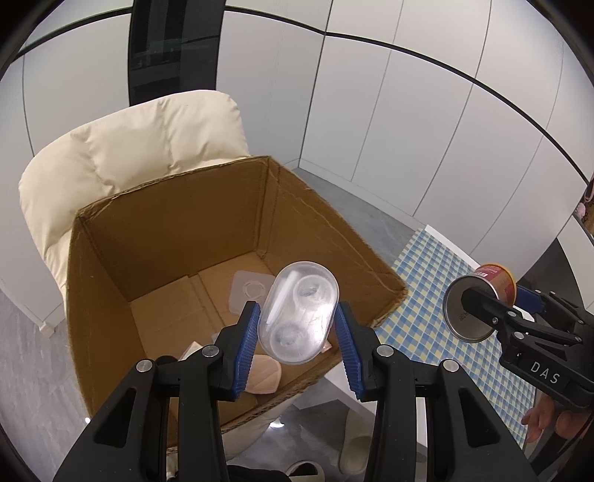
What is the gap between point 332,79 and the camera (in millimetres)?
1106

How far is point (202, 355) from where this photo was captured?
7.2 cm

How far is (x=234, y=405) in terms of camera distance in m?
0.268

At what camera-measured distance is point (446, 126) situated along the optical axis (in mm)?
877

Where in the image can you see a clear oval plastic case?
(299,311)

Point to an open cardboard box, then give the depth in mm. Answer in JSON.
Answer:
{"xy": [178, 230], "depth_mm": 315}

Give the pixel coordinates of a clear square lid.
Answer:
[248, 291]

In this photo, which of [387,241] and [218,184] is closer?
[218,184]

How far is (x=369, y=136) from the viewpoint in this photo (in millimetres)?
1206

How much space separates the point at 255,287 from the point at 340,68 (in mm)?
1368

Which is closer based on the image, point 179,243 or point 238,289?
point 179,243

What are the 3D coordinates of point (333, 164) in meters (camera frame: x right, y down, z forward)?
(0.265, -0.590, 1.473)

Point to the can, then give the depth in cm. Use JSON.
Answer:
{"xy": [458, 312], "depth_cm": 14.5}

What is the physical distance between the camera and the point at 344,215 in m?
1.336

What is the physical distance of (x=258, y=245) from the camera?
464 mm

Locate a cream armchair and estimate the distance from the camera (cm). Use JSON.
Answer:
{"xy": [130, 148], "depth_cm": 31.9}

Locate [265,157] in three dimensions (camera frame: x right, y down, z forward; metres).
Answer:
(-0.045, -0.141, 0.324)

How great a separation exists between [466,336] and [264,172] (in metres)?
0.338

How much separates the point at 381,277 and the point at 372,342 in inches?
6.43

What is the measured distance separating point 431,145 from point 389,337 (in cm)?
114.2

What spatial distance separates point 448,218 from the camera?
1.159 metres

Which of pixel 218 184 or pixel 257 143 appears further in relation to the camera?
pixel 257 143
